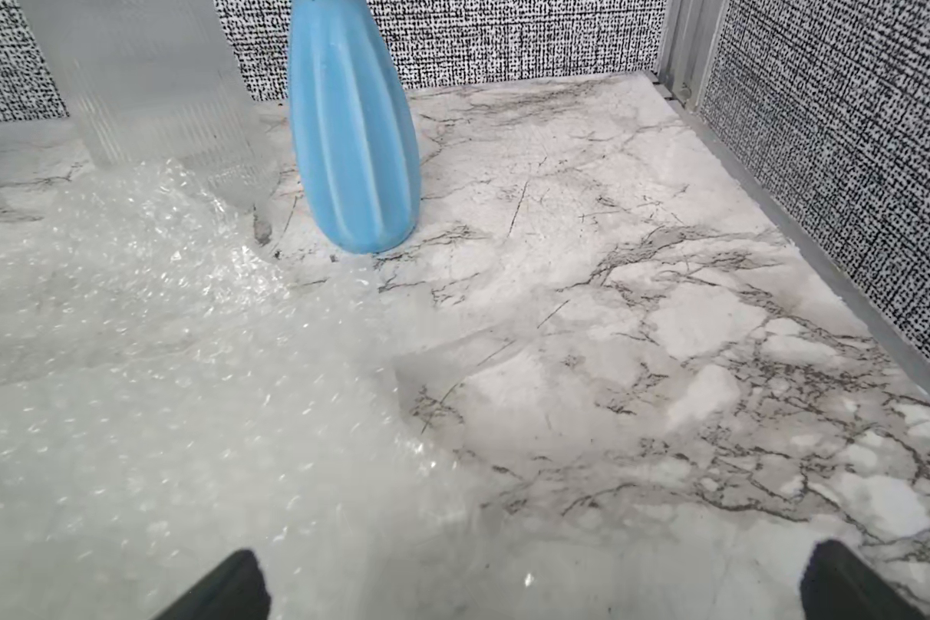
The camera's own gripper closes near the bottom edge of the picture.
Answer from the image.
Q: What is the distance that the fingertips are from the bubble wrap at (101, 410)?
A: Something like 20.6 cm.
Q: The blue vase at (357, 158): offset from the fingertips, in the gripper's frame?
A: The TCP reaches the blue vase at (357, 158) after a tool-frame translation of 7.5 cm to the left, 3.5 cm up and 17.1 cm forward.
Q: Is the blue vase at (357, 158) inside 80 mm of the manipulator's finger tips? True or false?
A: false
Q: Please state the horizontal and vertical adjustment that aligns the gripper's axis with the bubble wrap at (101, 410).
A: It's 17.2 cm to the left and 4.6 cm down in the gripper's frame.
